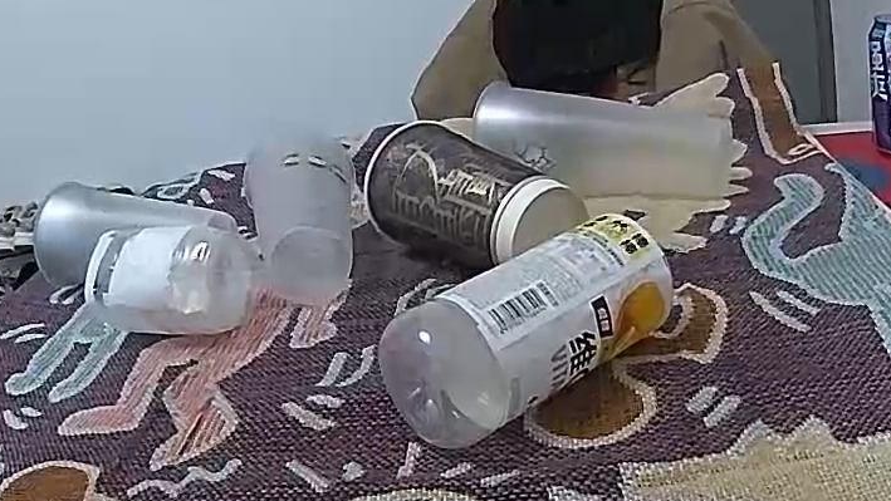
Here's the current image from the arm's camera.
Please give distance of the large bottle at <480, 353> from the frosted cup at <606, 148>.
29.9 cm
Please tell me how long the large bottle at <480, 353> is.
14.0 cm
gripper aperture needed for the large bottle at <480, 353>?
5.8 cm
Where along the depth axis is the frosted cup at <606, 148>, counting from the camera?
54.5 cm
